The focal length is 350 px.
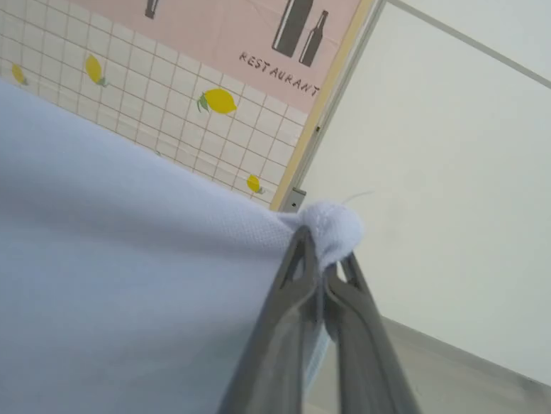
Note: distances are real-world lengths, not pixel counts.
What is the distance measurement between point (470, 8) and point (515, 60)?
160 mm

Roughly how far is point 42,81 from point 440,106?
35.64 inches

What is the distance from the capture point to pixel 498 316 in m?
1.012

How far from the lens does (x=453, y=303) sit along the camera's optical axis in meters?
1.026

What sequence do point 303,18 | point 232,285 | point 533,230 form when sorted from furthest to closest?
point 533,230
point 303,18
point 232,285

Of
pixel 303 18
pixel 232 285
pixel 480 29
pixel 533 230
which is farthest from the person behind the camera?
pixel 533 230

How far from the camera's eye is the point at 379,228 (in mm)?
977

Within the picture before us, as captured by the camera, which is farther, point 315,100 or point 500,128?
point 500,128

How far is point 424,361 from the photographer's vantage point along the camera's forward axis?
1.139 metres

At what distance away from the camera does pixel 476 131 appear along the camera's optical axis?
32.25 inches

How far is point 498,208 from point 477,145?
189mm

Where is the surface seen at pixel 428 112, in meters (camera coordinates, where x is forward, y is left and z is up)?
(0.826, -0.374, 0.231)

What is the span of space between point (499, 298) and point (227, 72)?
976 mm

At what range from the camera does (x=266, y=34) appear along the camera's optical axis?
0.653 metres

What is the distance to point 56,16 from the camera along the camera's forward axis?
0.722 m

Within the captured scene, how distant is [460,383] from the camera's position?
3.741 ft

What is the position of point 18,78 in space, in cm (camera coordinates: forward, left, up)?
(79.9, 56.4, 28.3)

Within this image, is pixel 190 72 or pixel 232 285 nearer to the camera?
pixel 232 285

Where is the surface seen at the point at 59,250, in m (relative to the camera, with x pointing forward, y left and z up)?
(0.164, 0.096, -0.019)

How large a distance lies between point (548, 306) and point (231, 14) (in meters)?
1.147

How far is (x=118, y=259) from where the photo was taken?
0.158 meters

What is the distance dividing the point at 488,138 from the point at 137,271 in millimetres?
908

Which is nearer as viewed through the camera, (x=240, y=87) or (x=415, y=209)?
(x=240, y=87)
